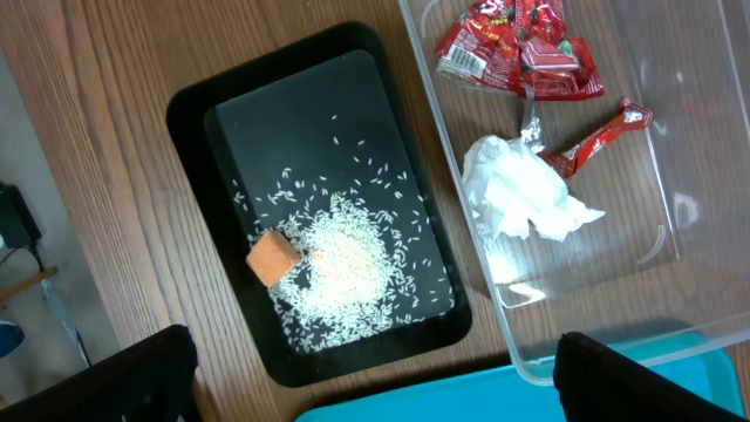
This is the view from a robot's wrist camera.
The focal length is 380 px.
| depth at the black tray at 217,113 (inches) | 13.4 |
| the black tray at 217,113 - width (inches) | 7.5 |
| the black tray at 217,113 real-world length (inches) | 10.9 |
